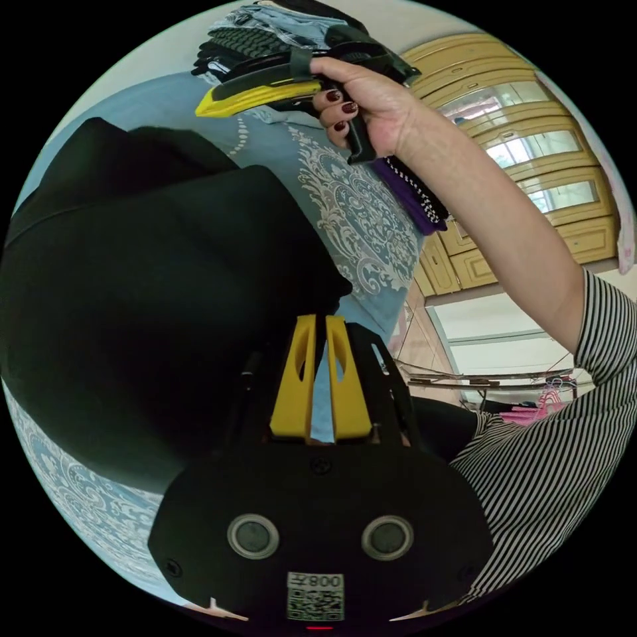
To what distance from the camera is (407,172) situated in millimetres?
497

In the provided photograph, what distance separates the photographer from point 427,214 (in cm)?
55.1

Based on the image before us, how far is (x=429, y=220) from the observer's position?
0.562 meters
